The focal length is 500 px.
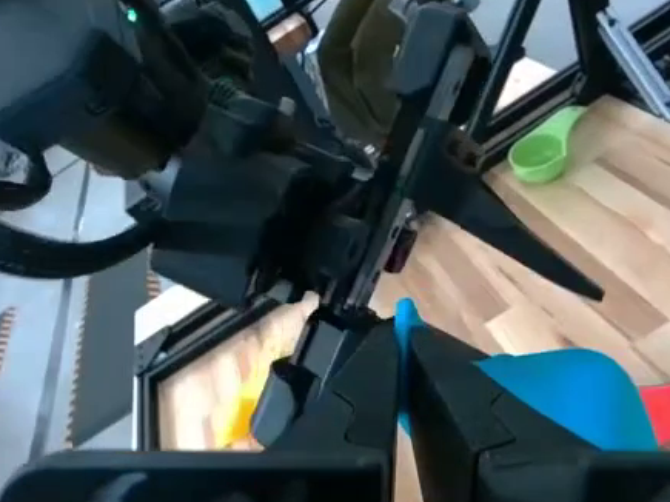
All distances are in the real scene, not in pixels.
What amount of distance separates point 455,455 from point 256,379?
57.5cm

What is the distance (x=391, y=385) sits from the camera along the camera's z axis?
75mm

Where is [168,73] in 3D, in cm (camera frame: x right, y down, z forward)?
(-6.1, -6.6, 18.9)

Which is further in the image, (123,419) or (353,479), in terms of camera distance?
(123,419)

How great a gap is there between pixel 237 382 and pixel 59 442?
6.400ft

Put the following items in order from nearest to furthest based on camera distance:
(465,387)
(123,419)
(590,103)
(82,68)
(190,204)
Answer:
1. (465,387)
2. (82,68)
3. (190,204)
4. (590,103)
5. (123,419)

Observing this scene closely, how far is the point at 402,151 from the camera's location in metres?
0.195

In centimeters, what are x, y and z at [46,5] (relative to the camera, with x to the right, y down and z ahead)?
(-9.3, -8.0, 16.7)

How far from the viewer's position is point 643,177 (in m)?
0.536

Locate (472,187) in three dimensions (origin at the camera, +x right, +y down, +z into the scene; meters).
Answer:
(0.050, -0.023, 0.180)

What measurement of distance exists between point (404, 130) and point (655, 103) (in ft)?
1.766

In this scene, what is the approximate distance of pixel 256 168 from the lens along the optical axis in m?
0.193

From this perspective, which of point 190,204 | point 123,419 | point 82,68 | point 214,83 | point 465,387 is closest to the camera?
point 465,387

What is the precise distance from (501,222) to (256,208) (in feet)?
0.298

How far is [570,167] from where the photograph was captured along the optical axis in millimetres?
599

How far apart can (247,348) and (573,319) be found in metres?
0.400

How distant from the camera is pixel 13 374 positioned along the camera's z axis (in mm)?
2698

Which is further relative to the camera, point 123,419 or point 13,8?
point 123,419

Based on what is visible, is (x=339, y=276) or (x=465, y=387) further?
(x=339, y=276)

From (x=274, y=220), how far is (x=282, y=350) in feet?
1.499

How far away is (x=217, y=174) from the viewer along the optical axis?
0.644 ft

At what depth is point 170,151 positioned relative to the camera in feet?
0.664

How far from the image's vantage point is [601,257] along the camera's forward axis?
49.7cm
